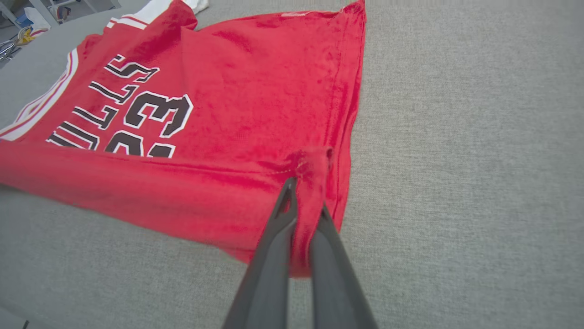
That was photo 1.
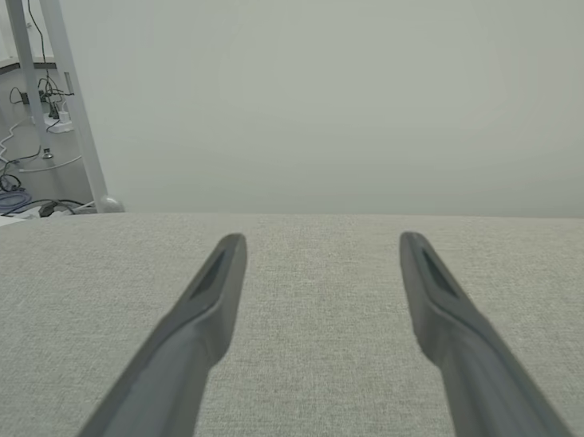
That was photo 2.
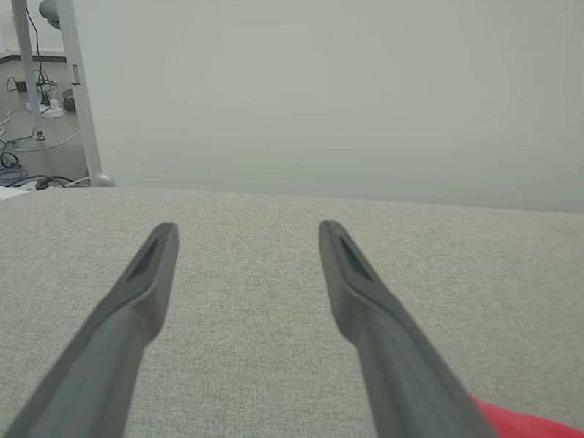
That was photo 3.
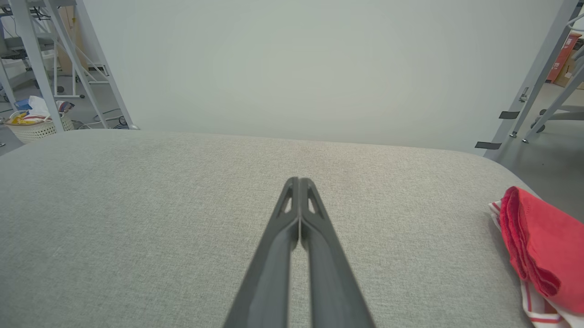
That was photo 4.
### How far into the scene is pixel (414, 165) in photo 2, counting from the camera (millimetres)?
Approximately 627 millimetres.

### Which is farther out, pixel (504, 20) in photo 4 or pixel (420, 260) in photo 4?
The more distant is pixel (504, 20) in photo 4.

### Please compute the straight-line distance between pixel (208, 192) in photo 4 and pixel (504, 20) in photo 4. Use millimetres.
Roughly 689 millimetres.

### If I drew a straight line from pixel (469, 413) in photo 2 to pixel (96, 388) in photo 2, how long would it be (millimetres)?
My estimate is 239 millimetres.

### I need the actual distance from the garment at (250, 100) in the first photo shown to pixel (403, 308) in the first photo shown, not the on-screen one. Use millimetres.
Just about 189 millimetres.

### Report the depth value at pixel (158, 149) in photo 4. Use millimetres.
434 millimetres, roughly.

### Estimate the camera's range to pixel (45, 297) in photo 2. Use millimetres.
Somewhere near 311 millimetres.

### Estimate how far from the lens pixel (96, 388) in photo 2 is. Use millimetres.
I'd say 237 millimetres.

